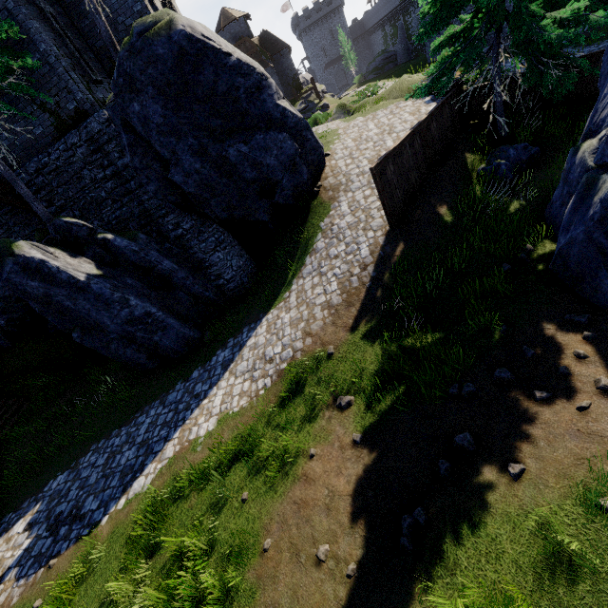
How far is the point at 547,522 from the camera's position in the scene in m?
3.88

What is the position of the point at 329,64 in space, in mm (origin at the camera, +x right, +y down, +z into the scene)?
(5937, -56566, 71688)

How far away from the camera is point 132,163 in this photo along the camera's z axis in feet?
33.8

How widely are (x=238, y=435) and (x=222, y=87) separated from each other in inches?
406

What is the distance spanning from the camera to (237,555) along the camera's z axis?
5.46 metres

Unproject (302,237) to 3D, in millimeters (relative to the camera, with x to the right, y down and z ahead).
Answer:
(-57, -2656, 12055)

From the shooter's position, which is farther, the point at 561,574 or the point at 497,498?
the point at 497,498

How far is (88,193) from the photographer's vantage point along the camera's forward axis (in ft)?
40.6

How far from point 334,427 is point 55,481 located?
9.45 metres

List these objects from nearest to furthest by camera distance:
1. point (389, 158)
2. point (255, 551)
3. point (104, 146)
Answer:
1. point (255, 551)
2. point (389, 158)
3. point (104, 146)

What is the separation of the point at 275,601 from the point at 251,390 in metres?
4.51

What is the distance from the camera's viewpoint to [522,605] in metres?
3.47

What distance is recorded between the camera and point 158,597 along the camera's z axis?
540cm

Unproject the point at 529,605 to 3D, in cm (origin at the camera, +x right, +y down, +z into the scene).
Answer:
(256, 342, 345)

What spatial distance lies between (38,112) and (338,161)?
11624mm

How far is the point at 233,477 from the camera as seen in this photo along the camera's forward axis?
22.0 ft

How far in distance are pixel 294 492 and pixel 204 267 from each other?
9699mm

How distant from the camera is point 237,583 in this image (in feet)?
16.8

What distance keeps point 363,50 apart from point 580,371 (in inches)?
3643

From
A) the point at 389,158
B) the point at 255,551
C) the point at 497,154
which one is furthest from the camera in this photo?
the point at 497,154

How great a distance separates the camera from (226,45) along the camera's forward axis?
31.6 feet

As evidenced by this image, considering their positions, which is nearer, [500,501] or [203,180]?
[500,501]

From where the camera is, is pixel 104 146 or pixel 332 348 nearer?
pixel 332 348
